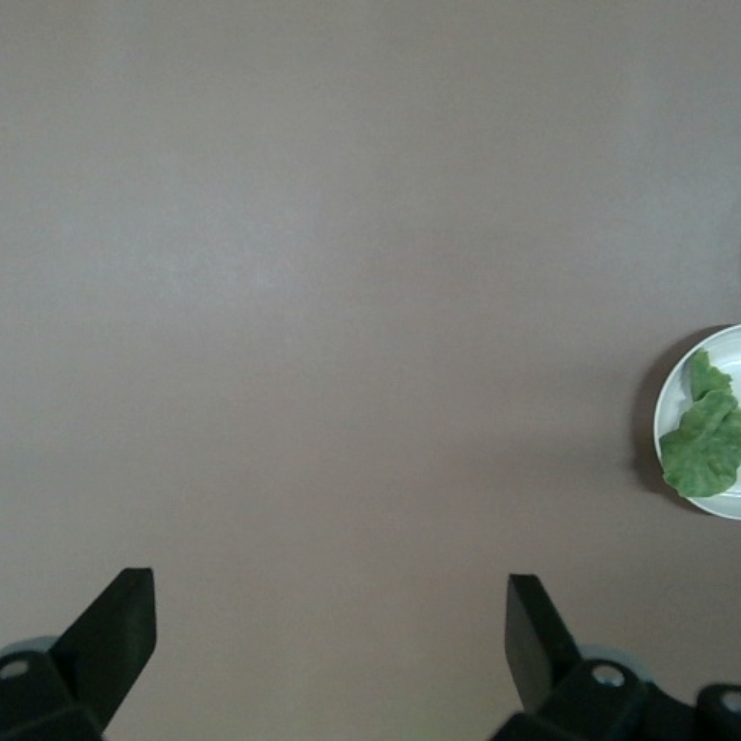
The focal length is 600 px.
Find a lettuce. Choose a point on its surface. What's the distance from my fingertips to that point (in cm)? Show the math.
Where the fingertips would meet: pixel (331, 603), depth ≈ 16.4 cm
Lettuce: pixel (706, 439), depth ≈ 58.1 cm
Ahead = object depth − fingertip depth = 58.1 − 16.4 = 41.7 cm
Right of the fingertips ≈ 34.0 cm
Down from the fingertips ≈ -0.2 cm
Distance = √(ahead² + right² + down²) = √(41.7² + 34.0² + (-0.2)²) = 53.8 cm
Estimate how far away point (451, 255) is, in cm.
59.5
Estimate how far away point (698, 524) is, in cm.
61.6
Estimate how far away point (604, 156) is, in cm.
57.5
